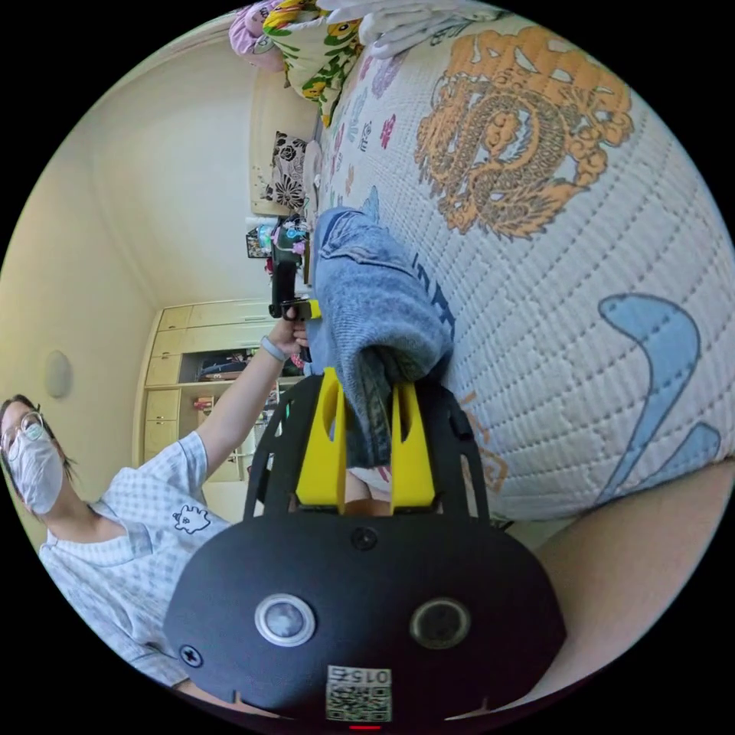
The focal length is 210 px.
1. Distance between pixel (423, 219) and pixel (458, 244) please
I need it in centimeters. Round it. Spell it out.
Five centimetres.
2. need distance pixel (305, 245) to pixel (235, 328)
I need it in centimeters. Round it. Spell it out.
One hundred ninety-six centimetres.
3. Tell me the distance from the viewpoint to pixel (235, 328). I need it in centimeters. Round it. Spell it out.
Three hundred twelve centimetres.
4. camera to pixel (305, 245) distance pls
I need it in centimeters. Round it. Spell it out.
Two hundred five centimetres.
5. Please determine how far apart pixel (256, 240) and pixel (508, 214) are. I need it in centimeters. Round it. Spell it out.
Three hundred twelve centimetres.
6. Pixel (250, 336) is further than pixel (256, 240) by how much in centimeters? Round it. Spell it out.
Eighty-seven centimetres.
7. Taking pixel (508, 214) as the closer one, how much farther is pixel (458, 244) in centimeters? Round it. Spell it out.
Four centimetres.
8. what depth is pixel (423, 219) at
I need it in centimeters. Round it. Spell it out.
Fifteen centimetres.
